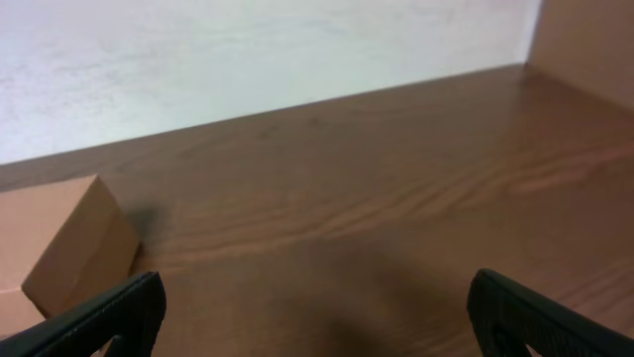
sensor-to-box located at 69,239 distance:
0.269 m
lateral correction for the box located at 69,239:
left
